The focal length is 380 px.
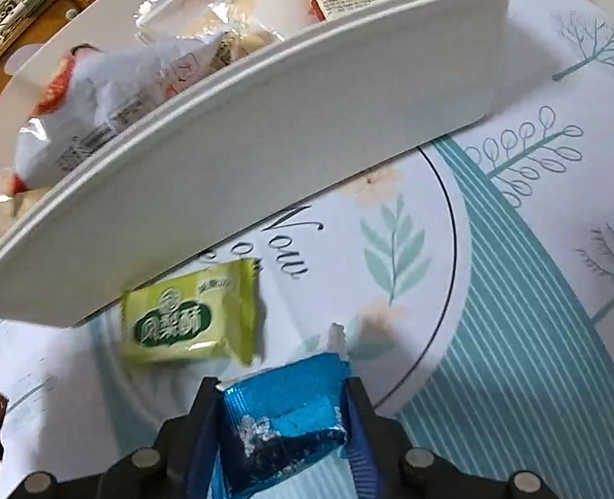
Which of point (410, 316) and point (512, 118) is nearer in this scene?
point (410, 316)

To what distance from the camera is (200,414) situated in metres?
0.089

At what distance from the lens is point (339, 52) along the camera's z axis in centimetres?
11.7

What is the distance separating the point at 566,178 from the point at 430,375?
12.0 cm

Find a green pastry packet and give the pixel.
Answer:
(189, 322)

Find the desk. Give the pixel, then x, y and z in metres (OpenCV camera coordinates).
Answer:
(554, 298), at (0.107, 0.017, 0.134)

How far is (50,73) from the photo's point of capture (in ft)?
0.859

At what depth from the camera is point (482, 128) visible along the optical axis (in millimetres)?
177

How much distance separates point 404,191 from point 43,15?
1.036 metres

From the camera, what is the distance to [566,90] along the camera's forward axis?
0.559 ft

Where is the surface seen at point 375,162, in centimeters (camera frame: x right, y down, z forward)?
(3.5, -4.4, 18.3)

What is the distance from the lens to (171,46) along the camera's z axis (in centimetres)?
13.5

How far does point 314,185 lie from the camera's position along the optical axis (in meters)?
0.182

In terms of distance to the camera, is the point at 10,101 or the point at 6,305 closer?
the point at 6,305

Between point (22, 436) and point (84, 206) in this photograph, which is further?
point (22, 436)

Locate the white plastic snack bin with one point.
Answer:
(256, 158)

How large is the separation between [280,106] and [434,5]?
0.069m

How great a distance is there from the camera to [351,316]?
6.25 inches

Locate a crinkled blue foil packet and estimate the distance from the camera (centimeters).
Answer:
(283, 428), 9.7 centimeters

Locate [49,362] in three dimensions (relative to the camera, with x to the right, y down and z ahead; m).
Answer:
(-0.179, 0.074, 0.205)

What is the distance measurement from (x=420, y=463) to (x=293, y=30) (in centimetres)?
17.2
